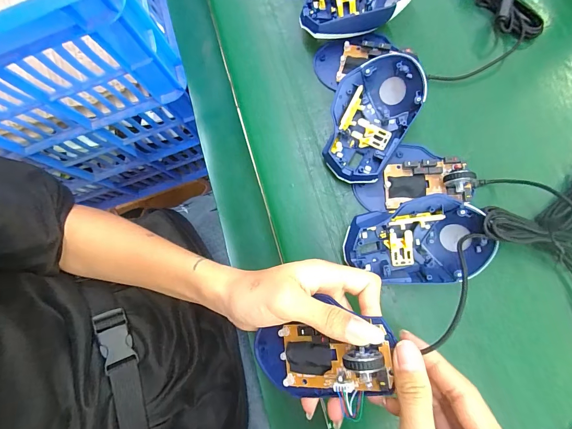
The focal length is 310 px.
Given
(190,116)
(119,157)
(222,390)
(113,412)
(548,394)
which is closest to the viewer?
(548,394)

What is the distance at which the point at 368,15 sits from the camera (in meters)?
0.31

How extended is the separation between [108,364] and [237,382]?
0.472ft

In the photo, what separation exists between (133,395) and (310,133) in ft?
1.04

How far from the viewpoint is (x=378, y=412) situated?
0.920 ft

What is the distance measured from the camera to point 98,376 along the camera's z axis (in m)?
0.29

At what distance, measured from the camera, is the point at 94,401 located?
28.3cm

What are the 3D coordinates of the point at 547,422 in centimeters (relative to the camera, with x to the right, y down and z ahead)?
(21.8, 17.3, 26.1)

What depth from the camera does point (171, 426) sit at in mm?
328

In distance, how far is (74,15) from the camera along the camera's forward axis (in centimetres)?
25.5

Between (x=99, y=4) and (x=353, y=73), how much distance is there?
222mm

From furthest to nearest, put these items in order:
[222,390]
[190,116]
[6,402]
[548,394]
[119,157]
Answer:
[119,157] > [190,116] > [222,390] > [548,394] > [6,402]

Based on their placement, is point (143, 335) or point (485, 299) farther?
point (143, 335)

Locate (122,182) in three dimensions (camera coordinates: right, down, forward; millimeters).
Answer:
(-296, -57, 567)

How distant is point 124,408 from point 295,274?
22.6 centimetres

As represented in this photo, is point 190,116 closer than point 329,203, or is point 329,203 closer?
point 329,203

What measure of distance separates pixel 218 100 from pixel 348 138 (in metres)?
0.15

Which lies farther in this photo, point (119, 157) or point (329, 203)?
point (119, 157)

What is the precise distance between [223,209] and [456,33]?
0.32m

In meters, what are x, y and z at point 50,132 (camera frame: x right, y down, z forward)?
(-0.293, -0.102, 0.390)

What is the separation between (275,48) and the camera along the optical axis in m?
0.36

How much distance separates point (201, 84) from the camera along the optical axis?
36.4 cm

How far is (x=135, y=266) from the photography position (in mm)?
291
